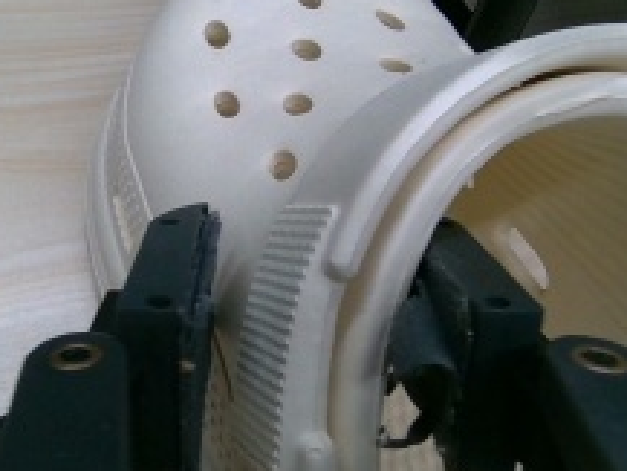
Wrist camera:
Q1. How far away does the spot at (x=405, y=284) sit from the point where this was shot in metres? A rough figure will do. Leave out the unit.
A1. 0.09

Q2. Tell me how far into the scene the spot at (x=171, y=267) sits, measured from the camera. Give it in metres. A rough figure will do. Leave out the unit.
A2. 0.08

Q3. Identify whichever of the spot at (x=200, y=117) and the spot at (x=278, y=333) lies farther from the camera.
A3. spot at (x=200, y=117)

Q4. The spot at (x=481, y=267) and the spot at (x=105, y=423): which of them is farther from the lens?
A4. spot at (x=481, y=267)

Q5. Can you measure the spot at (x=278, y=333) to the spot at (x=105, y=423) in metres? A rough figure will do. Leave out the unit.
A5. 0.03

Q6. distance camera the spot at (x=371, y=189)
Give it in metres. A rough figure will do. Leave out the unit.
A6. 0.08

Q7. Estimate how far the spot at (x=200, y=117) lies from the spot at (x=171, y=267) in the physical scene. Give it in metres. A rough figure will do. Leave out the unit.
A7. 0.06

